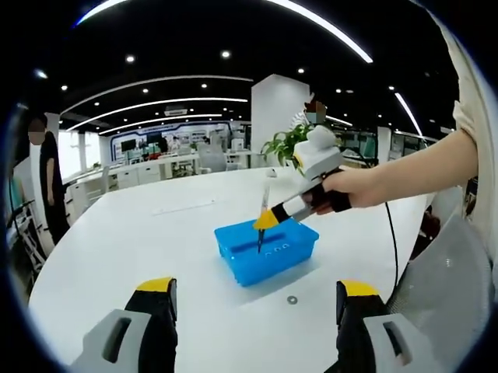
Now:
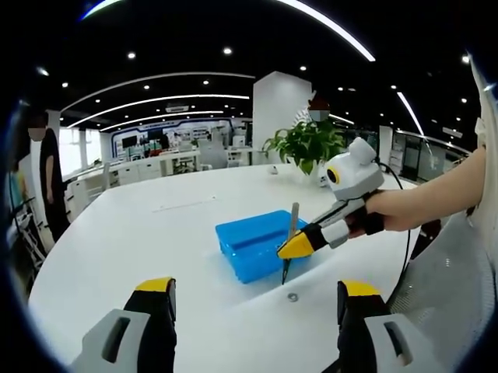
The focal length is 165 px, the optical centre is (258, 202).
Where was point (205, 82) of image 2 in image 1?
[204, 86]
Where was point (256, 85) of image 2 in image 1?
[254, 88]
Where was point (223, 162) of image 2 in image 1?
[222, 165]
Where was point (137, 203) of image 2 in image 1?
[136, 206]
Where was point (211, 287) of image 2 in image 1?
[210, 291]
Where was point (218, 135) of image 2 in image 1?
[217, 138]
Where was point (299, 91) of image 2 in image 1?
[298, 93]
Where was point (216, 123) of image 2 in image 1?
[215, 126]
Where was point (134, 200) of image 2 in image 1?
[133, 203]
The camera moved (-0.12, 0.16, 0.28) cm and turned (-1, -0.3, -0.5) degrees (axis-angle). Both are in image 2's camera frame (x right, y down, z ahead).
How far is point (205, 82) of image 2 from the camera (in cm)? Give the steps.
In image 1: (204, 86)
Lens distortion: too large to triangulate
Depth ≈ 319.4 cm
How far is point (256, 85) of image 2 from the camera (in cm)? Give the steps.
In image 1: (254, 88)
Lens distortion: too large to triangulate
Depth ≈ 314.5 cm
